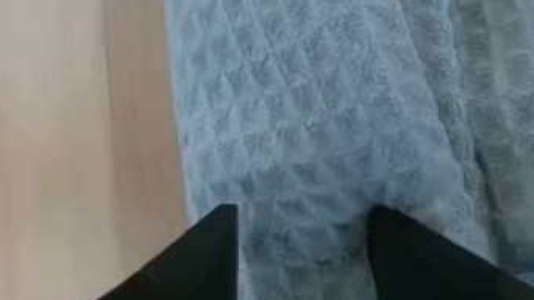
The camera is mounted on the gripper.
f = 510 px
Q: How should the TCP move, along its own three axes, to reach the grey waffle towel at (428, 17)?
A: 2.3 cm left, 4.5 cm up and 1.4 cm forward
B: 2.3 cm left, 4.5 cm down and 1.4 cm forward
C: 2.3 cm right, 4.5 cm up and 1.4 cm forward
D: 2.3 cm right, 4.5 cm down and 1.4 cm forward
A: C
